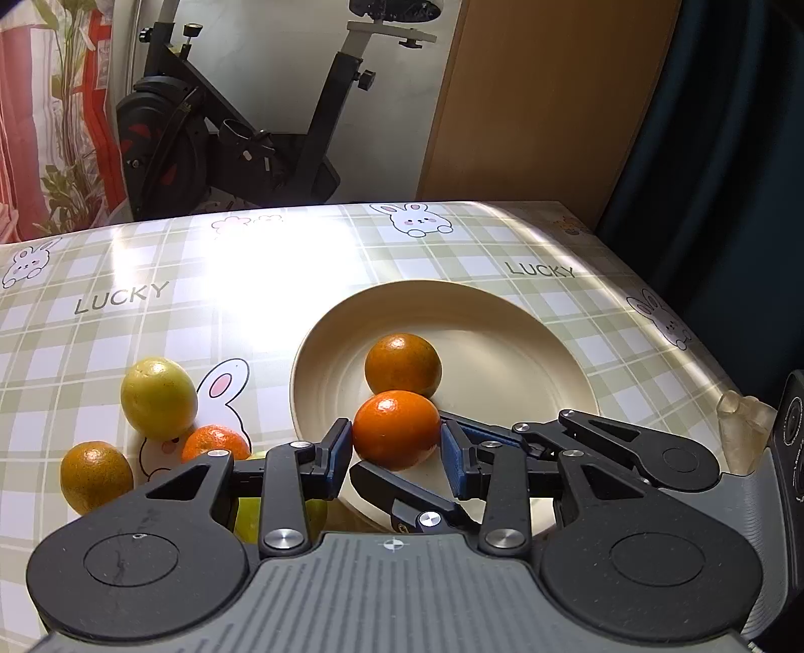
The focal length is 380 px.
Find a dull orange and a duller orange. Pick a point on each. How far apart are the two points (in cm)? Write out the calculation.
Dull orange: pixel (96, 471), depth: about 12.6 cm
Duller orange: pixel (402, 364), depth: about 19.9 cm
Offset across the image: about 15.2 cm
Depth offset = 19.9 - 12.6 = 7.3 cm
Straight-line distance = sqrt(offset across the image^2 + depth offset^2) = sqrt(15.2^2 + 7.3^2) = 16.9 cm
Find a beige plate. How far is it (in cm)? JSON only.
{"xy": [527, 352], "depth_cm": 26.4}
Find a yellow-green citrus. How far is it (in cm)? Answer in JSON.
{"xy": [159, 397], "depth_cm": 16.3}
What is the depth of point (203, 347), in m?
0.233
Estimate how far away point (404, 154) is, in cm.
112.2
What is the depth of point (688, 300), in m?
0.397
